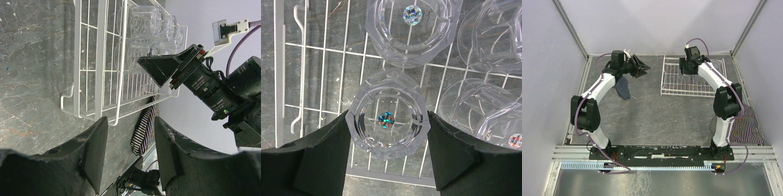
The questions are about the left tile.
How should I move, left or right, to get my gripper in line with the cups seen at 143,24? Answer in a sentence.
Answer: With the gripper as reference, the cups seen at 143,24 sits to the right.
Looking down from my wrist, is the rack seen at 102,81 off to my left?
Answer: Yes
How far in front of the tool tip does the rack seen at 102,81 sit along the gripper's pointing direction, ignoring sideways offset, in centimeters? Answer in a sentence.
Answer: Depth-wise, along the approach, the rack seen at 102,81 lies in front of the fingers by 10.4 cm.
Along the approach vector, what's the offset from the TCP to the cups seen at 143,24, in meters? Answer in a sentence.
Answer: Along the tool axis, the cups seen at 143,24 sits beyond the tool tip by 0.268 m.
